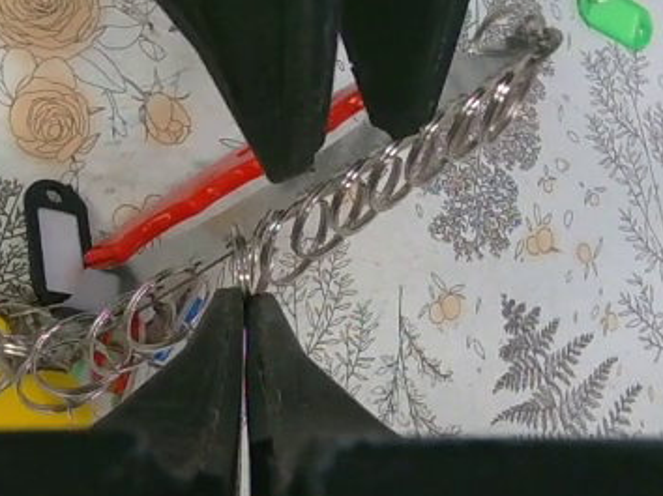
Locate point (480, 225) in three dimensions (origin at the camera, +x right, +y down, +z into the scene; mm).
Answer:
(61, -10, 314)

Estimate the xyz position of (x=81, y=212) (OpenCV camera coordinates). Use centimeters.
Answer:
(-8.1, -1.1, 22.9)

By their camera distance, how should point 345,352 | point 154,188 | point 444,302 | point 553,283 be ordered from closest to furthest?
point 154,188, point 345,352, point 444,302, point 553,283

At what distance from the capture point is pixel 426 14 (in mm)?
129

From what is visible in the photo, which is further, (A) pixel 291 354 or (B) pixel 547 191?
(B) pixel 547 191

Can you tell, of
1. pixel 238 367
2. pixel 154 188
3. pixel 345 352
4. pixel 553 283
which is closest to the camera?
pixel 238 367

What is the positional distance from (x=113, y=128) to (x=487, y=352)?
0.573ft

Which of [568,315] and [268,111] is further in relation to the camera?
[568,315]

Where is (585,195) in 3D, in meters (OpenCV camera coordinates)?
(0.114, -0.024, 0.346)

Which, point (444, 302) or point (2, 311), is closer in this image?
point (2, 311)

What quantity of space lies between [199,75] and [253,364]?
0.567ft

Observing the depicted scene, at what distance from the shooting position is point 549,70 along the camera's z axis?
0.34m

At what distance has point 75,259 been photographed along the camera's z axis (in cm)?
21.9

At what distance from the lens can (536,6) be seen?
0.34 m

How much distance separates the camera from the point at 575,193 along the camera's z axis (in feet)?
1.13

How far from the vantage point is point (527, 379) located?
32.0cm

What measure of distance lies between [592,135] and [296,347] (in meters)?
0.28

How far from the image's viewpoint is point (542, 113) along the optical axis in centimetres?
33.7

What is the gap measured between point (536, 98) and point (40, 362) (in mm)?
242

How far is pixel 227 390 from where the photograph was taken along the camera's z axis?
0.09 metres

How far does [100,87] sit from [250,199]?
63 millimetres

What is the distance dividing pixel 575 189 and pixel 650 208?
0.05m

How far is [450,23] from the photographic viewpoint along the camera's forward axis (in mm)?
129
